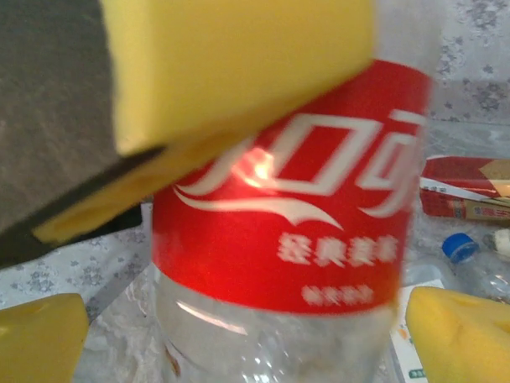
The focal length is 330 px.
**Looking at a see-through print of this image from the printed side, is the blue cap at <460, 248> to the left or right of the red label at <295, 231>?
[A] left
[B] right**
B

**Cutting a taut straight cable from the camera to each object, which object, the blue cap at <460, 248> or the red label at <295, 231>, gets the shorter cable?
[A] the red label
[B] the blue cap**
A

**Suppose an object were set at the exact midpoint of the blue cap at <460, 248> and the red-labelled bottle at <283, 249>. Would it show up left of the blue cap at <460, 248> in the image?
[A] yes
[B] no**
A

**Relative to the blue cap at <460, 248>, does the red label at <295, 231> belong to the background or the foreground of the shot?
[A] the foreground
[B] the background**
A

